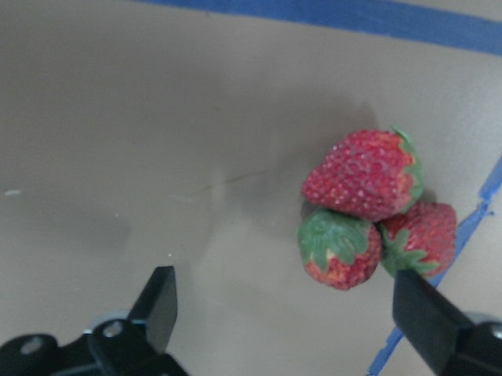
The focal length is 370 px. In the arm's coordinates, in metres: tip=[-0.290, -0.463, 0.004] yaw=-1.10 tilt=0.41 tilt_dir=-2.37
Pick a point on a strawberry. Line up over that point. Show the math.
Strawberry: at (369, 176)
Spot straight below the gripper: (280, 261)
Error right in the picture: about 0.024 m
Error up in the picture: about 0.058 m
Picture right, in the arm's axes = (cos(yaw), sin(yaw)) = (cos(-1.10), sin(-1.10)) = (0.454, -0.891)
Picture up, in the arm's axes = (-sin(yaw), cos(yaw)) = (0.891, 0.454)
Move = error right * picture right + error up * picture up = 0.024 * (0.454, -0.891) + 0.058 * (0.891, 0.454) = (0.063, 0.005) m
Target = tip + move = (-0.290, -0.463) + (0.063, 0.005) = (-0.227, -0.458) m
Distance to move = sqrt(0.063^2 + 0.005^2) = 0.063 m
Already lined up (within 0.02 m)? 0.063 >= 0.02, so no
